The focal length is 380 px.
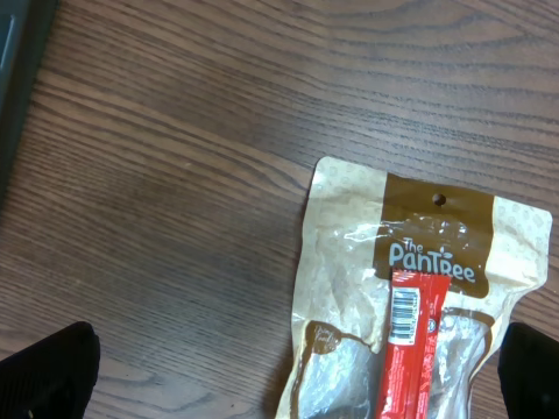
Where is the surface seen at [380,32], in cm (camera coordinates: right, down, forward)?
(6.0, -10.6, 22.2)

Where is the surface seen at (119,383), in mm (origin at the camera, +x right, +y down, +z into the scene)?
(-106, 115, 253)

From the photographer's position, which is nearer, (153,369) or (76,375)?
(76,375)

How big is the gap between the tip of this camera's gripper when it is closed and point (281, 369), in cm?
17.1

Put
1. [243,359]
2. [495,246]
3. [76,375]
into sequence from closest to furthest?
[76,375] < [495,246] < [243,359]

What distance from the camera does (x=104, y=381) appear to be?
0.253m

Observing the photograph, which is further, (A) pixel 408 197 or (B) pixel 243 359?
(B) pixel 243 359

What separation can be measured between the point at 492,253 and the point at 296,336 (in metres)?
0.130

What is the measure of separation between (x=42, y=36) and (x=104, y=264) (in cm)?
13.7

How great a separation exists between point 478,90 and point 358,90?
0.074 meters

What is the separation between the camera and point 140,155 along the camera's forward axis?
23.3 cm

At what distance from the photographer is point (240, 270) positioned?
0.792 ft

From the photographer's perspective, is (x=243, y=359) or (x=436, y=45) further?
(x=243, y=359)

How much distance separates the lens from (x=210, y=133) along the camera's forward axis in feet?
0.757

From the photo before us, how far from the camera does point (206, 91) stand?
0.228m

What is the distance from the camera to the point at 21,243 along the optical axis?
0.241 m

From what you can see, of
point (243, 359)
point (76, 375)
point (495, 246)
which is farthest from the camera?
point (243, 359)

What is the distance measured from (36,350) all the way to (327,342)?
0.600 feet

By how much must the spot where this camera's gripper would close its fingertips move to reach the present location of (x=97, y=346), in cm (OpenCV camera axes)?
(-4.9, 0.1, 0.2)

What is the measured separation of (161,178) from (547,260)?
0.829ft

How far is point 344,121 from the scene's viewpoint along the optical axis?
229mm

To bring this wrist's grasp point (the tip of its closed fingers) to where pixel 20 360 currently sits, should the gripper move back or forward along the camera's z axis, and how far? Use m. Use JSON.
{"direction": "back", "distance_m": 0.023}

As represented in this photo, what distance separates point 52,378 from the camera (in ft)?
0.257

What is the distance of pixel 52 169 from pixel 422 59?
0.234 metres

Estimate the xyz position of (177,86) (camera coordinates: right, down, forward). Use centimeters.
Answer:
(-6.1, -7.3, 22.7)

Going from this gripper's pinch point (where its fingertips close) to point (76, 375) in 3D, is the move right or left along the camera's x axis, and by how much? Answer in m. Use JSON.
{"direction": "left", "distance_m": 0.048}

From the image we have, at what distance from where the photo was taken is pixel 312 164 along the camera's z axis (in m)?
0.232
